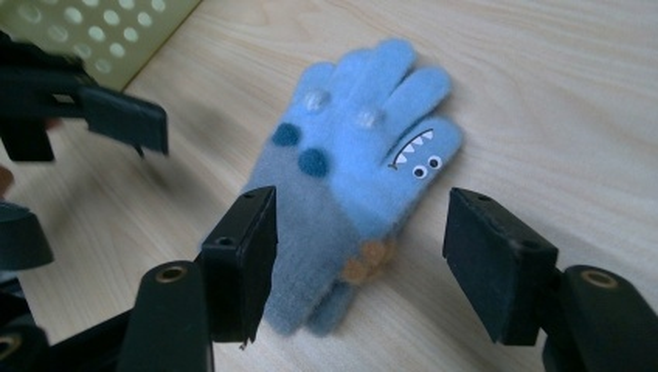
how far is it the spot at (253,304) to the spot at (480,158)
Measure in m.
0.111 m.
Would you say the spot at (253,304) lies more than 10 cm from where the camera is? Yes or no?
No.
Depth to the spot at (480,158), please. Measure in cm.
14.2 cm.
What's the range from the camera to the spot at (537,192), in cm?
12.9 cm.
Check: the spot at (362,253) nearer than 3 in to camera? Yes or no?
No.
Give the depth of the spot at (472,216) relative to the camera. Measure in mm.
84 mm.
